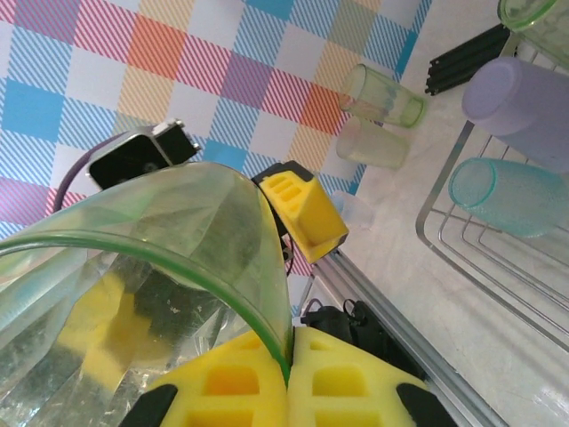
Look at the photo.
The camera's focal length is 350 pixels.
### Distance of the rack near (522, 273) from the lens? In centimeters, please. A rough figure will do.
40 cm

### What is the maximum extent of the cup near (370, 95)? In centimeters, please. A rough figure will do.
15 cm

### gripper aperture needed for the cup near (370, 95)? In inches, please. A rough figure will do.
3 in

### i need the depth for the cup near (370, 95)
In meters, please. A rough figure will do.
0.58 m

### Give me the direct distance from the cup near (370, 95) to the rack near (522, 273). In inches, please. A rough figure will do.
14 in

